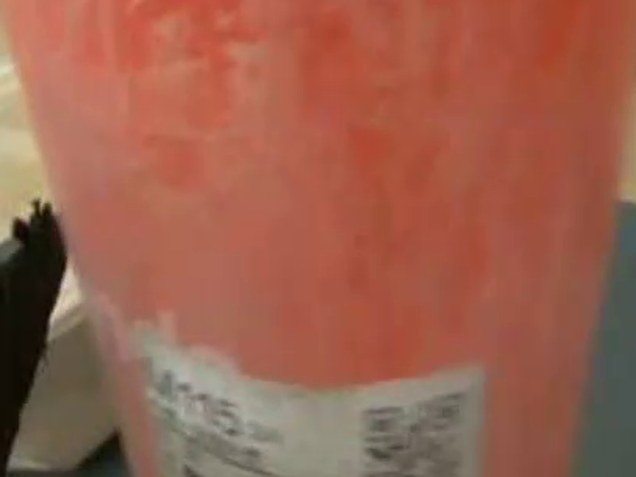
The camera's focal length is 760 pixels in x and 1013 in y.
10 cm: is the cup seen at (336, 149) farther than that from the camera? no
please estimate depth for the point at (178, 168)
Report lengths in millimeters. ~65 mm
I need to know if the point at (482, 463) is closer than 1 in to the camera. no
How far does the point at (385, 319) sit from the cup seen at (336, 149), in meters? ~0.014 m
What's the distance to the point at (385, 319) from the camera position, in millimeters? ~69 mm
